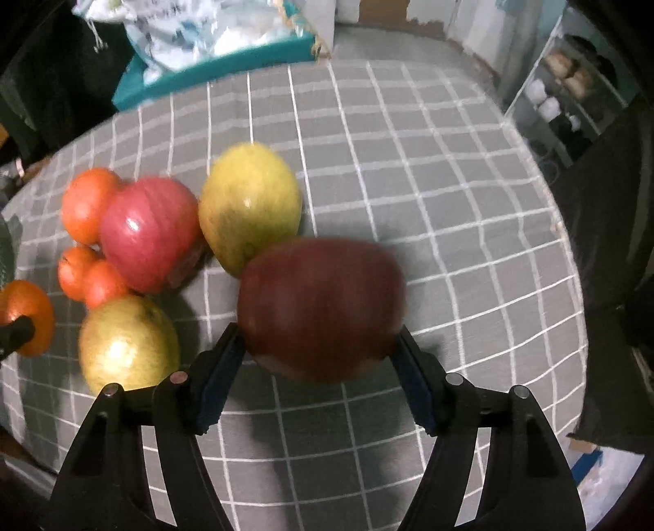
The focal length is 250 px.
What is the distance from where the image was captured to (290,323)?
9.0 cm

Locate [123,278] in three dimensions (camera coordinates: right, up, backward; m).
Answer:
(-0.113, -0.008, -0.116)

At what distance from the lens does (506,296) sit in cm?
14.3

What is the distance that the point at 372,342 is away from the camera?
0.304ft

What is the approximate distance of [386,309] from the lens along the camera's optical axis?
0.094m

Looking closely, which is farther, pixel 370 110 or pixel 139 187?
pixel 370 110

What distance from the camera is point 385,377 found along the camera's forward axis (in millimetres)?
141

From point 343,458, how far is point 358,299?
108 millimetres

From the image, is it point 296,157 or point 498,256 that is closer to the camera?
point 498,256

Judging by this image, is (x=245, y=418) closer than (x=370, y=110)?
Yes

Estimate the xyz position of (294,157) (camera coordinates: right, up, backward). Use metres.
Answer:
(-0.018, 0.086, -0.190)

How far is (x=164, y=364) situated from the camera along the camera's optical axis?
0.350 feet

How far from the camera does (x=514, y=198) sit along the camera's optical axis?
15.4cm

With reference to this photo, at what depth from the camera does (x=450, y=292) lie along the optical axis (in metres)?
0.151

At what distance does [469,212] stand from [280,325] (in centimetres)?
15.9

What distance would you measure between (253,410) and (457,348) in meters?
0.136

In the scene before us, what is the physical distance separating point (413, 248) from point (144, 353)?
17.5 centimetres
